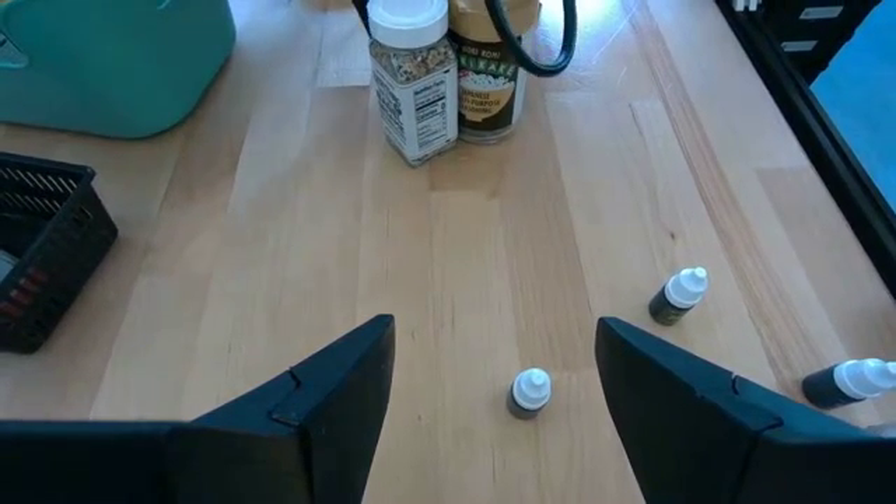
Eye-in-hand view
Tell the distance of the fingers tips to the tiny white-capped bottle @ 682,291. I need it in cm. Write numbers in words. Seventeen centimetres
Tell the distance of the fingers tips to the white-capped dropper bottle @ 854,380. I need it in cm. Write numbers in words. Twenty-two centimetres
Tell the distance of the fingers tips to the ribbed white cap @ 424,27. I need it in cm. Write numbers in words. Twenty centimetres
